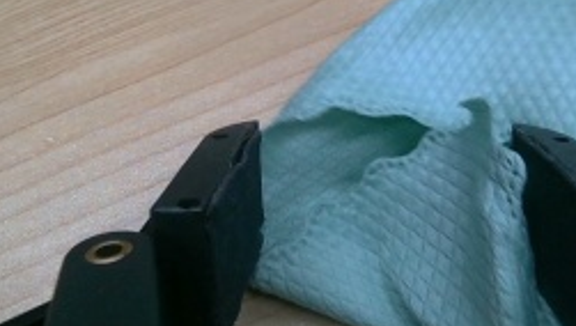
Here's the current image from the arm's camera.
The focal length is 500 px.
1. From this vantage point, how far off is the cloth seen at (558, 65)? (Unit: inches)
Roughly 4.2 inches.
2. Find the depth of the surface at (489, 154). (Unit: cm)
Approximately 8.6 centimetres.
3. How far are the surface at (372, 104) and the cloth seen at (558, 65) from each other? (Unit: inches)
My estimate is 1.7 inches.
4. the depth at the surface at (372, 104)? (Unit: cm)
Close to 10.2 centimetres.
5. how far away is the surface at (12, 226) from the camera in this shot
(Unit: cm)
Its depth is about 11.6 centimetres.
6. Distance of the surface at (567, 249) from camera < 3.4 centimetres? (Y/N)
N.
